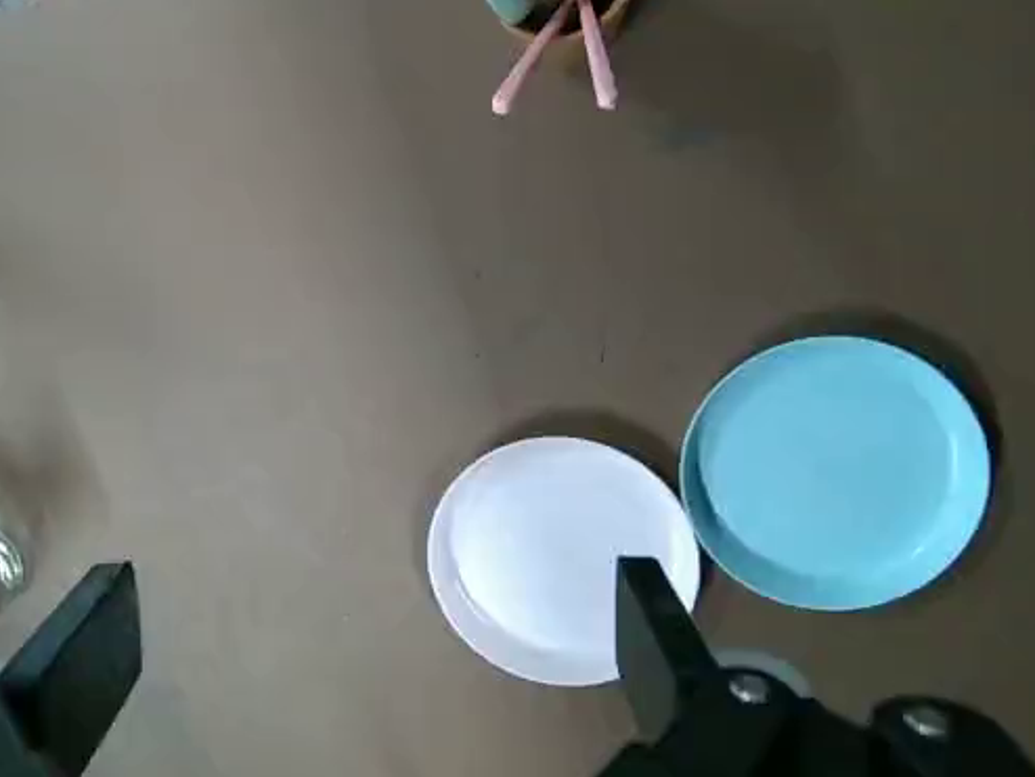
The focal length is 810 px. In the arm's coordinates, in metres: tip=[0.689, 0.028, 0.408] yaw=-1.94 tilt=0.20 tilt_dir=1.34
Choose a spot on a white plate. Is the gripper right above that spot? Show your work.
White plate: at (535, 524)
Spot straight below the gripper: (535, 278)
Gap right in the image ≈ 0.001 m
Gap up in the image ≈ -0.174 m
Image right, in the arm's axes = (cos(yaw), sin(yaw)) = (cos(-1.94), sin(-1.94)) = (-0.361, -0.933)
Image up, in the arm's axes = (-sin(yaw), cos(yaw)) = (0.933, -0.361)
Move = gap right × image right + gap up × image up = 0.001 × (-0.361, -0.933) + (-0.174) × (0.933, -0.361) = (-0.163, 0.062) m
New position = tip + move = (0.689, 0.028) + (-0.163, 0.062) = (0.526, 0.090) m
Distance to move = √((-0.163)² + 0.062²) = 0.174 m
Lined up (within 0.02 m)? 0.174 ≥ 0.02, so no
